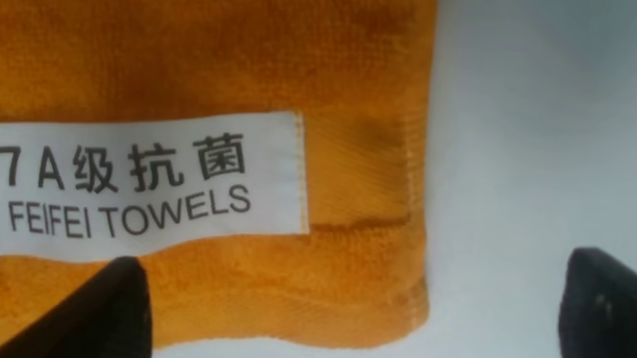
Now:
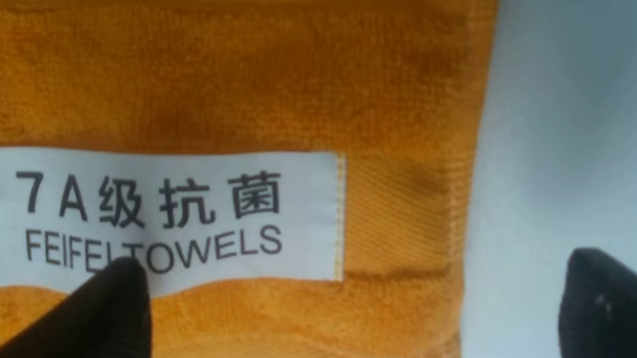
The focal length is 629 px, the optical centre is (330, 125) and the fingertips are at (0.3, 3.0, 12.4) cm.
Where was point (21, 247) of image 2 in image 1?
[5, 219]
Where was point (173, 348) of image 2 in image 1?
[156, 307]
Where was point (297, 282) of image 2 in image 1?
[268, 238]
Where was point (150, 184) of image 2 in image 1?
[119, 151]
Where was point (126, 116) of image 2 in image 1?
[94, 88]
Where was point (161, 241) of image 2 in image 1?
[135, 204]
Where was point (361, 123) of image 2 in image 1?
[315, 82]
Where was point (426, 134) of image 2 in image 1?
[377, 90]
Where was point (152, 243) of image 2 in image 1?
[126, 206]
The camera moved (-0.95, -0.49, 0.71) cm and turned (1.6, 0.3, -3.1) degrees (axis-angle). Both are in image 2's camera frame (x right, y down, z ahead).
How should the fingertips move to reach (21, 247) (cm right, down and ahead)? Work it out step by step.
Same point in image 1: (5, 219)
Lens distortion: small
With the camera's turn undone = (5, 219) rotated by (-1.6, -0.3, 3.1) degrees = (-6, 219)
Shift in y = 219 − 247 = -28 px
Pixels from centre = 219 − 125 = 94 px
Depth = (focal length × move down − pixels from centre × move ahead) / shift = (629 × (-0.49) − 94 × 0.71) / (-28) = (-308.21 − 66.74) / (-28) = -374.95 / (-28) = 13.4 cm
Right of the camera = (x − centre x) × depth / focal length = (21 − 330) × 13.4 / 629 = -6.6 cm
Down from the camera = (y − centre y) × depth / focal length = (247 − 125) × 13.4 / 629 = 2.6 cm
Offset = (right, down, depth) − fingertips = (-6.6, 2.6, 13.4) − (0.3, 3.0, 12.4) = (-6.9, -0.4, 1.0) cm
Between the fingers? no
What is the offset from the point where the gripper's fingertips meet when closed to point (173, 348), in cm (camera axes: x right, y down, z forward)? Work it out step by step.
Same point in image 1: (156, 307)
Lens distortion: small
With the camera's turn undone = (156, 307) rotated by (-1.6, -0.3, 3.1) degrees = (141, 317)
Shift in x = 141 − 173 = -32 px
Pixels from centre = 141 − 330 = -189 px
Depth = (focal length × move right − pixels from centre × move ahead) / shift = (629 × (-0.95) − (-189) × 0.71) / (-32) = (-597.55 − (-134.19)) / (-32) = -463.36 / (-32) = 14.5 cm
Right of the camera = (x − centre x) × depth / focal length = (173 − 330) × 14.5 / 629 = -3.6 cm
Down from the camera = (y − centre y) × depth / focal length = (348 − 125) × 14.5 / 629 = 5.1 cm
Offset = (right, down, depth) − fingertips = (-3.6, 5.1, 14.5) − (0.3, 3.0, 12.4) = (-3.9, 2.1, 2.1) cm
Between the fingers? no
